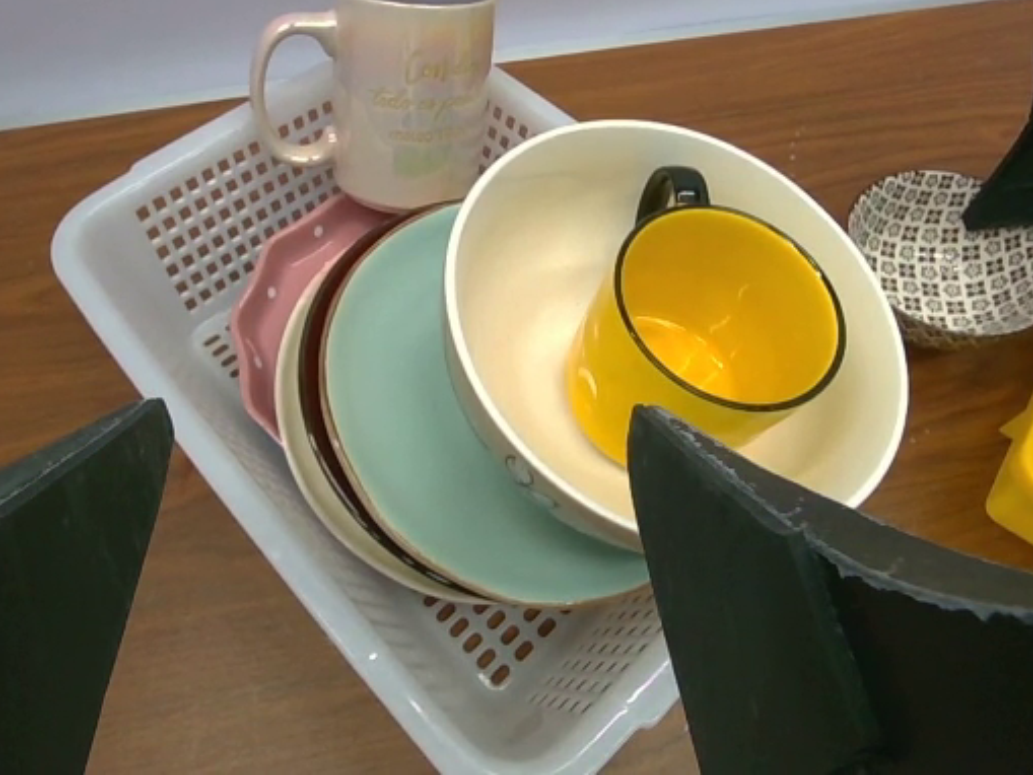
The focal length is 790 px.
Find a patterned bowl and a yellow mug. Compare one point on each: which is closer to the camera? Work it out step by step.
Patterned bowl: pixel (960, 287), depth: about 47.5 cm
Yellow mug: pixel (717, 323), depth: about 35.1 cm
Compare the depths: 35.1 < 47.5
Answer: yellow mug
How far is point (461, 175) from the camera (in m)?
0.446
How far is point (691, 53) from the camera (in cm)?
64.0
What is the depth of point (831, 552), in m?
0.080
